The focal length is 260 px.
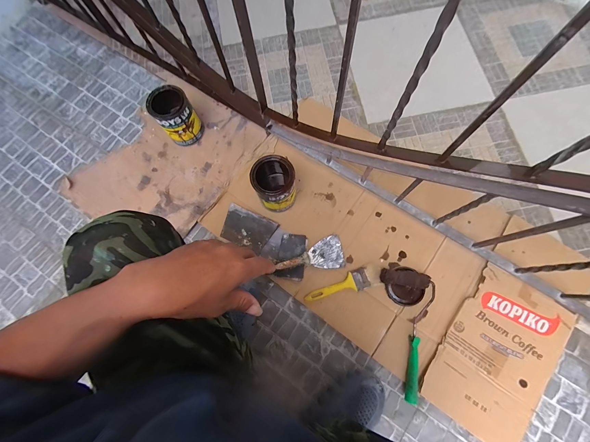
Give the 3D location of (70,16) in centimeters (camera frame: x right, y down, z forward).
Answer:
(-94.8, -86.2, 109.7)

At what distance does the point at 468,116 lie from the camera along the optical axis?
807mm

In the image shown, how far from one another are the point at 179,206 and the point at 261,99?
0.377m

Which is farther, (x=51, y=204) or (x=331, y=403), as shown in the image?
(x=51, y=204)

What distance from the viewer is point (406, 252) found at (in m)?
0.686

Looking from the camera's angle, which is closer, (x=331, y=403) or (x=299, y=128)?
(x=331, y=403)

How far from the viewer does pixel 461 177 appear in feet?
1.514

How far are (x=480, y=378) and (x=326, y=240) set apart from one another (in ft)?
1.543

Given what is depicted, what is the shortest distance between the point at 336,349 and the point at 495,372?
0.365 metres

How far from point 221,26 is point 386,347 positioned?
47.79 inches

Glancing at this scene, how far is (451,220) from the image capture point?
0.710 m

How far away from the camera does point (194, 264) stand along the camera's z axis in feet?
0.834

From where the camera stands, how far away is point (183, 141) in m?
0.791

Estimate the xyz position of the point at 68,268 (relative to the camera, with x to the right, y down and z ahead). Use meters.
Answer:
(-0.249, 0.052, 0.286)

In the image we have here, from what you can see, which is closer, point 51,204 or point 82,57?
point 51,204

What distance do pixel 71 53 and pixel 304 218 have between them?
1158mm

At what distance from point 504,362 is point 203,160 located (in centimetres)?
95.0

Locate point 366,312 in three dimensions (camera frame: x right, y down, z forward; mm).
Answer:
(177, 228, 646)

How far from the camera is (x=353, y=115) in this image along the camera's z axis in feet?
2.699

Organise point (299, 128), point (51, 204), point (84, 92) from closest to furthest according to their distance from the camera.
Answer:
point (299, 128), point (51, 204), point (84, 92)

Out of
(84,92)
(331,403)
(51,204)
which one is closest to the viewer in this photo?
(331,403)

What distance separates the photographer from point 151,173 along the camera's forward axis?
2.592 ft

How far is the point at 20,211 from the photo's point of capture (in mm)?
790
